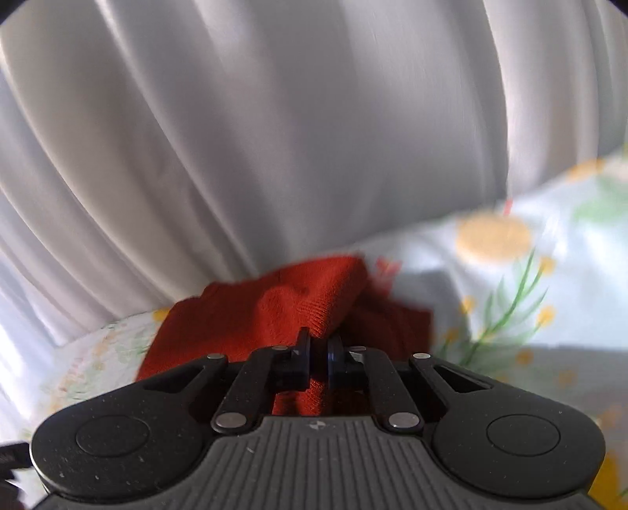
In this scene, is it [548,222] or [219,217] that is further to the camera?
[219,217]

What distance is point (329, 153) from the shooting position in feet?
0.94

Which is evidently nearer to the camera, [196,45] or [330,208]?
[196,45]

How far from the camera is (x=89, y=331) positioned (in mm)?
523

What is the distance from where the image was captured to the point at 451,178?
11.77 inches

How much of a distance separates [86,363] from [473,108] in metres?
0.73

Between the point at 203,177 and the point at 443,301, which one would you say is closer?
the point at 443,301

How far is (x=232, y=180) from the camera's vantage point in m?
0.31

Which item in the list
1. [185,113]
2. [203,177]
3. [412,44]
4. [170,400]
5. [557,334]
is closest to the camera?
[170,400]

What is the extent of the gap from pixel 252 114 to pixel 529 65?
0.949ft

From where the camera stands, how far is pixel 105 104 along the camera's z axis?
0.744 ft

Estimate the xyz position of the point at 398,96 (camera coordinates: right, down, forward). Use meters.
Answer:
(0.076, -0.165, 0.239)

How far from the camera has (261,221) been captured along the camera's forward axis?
35.2 centimetres

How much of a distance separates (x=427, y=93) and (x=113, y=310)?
0.60 m

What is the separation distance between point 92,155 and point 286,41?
9.82 inches

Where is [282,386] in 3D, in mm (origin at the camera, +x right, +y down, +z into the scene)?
(-12, 38, 90)

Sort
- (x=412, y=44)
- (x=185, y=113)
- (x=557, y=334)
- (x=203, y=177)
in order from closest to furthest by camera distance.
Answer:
(x=557, y=334) < (x=412, y=44) < (x=185, y=113) < (x=203, y=177)

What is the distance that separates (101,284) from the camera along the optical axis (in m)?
0.41

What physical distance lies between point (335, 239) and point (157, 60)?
0.982ft

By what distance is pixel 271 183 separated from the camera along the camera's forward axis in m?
0.32

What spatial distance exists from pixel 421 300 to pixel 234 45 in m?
0.28

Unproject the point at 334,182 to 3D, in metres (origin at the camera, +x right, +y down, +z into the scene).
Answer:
(0.017, -0.094, 0.313)

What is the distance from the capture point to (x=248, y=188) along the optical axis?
0.32 metres
